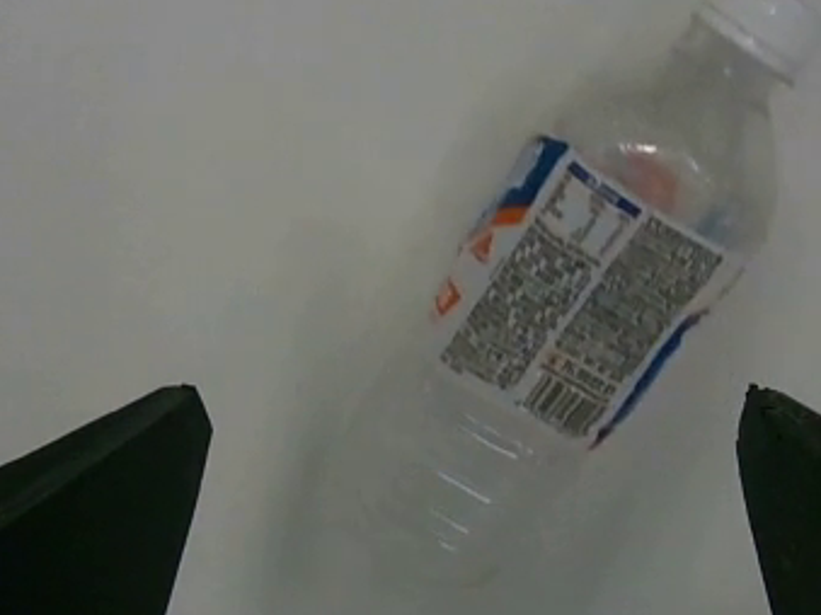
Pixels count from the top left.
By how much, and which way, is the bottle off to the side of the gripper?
right by 3.8 centimeters
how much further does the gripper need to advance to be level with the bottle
8.5 centimeters
